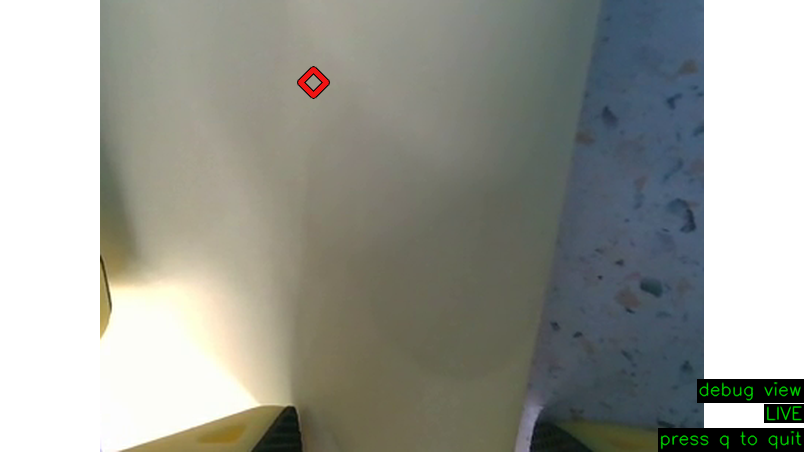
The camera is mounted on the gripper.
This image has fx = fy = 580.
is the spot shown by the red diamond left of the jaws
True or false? True
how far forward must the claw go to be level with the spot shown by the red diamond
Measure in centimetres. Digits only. 0.9
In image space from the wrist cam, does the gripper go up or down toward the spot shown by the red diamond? up
